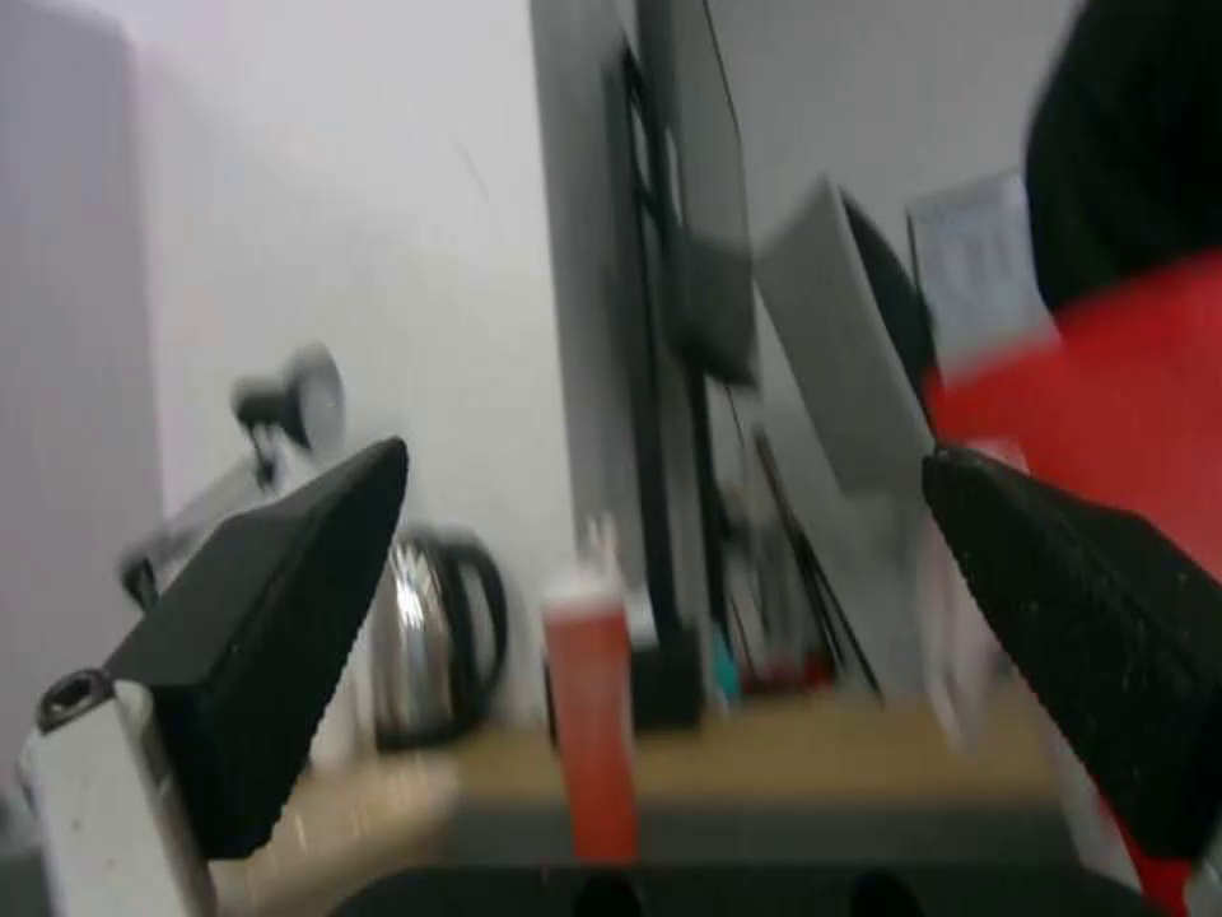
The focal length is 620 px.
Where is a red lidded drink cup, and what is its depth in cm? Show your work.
Pixel: (589, 725)
Edges: (551, 696), (630, 690)
Size in pixels = √((630 − 551)² + (696 − 690)²) = 79 px
True size ≈ 6.9 cm
Depth = focal length × true size ÷ size in pixels = 620 × 6.9 ÷ 79 = 54.2 cm
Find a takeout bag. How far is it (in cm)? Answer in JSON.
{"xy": [1120, 395], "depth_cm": 26.2}
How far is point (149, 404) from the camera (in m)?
1.139
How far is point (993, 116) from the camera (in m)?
2.754
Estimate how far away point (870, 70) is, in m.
2.964
